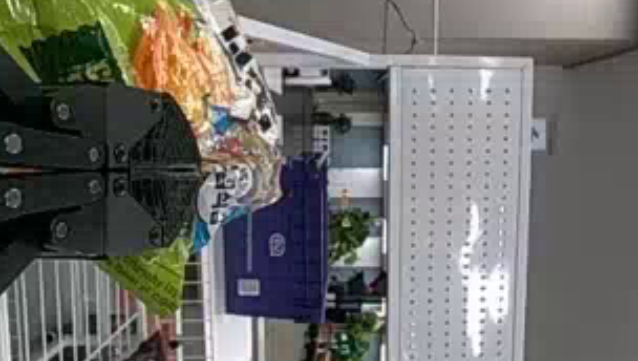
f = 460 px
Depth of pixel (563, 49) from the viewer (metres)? Approx. 2.278 m
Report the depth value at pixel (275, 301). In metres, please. Approx. 1.509 m
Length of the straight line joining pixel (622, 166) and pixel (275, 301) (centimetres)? Approx. 195.5 cm
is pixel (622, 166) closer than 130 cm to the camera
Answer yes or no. No
